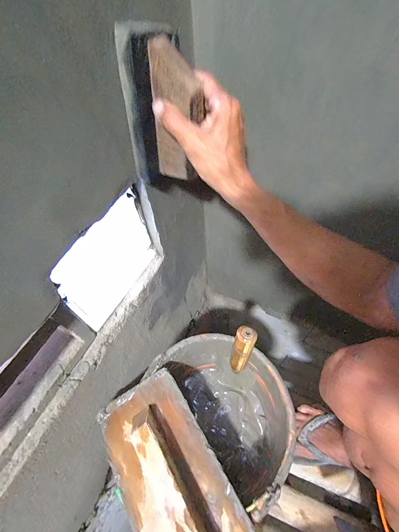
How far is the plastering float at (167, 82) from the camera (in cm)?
31.1
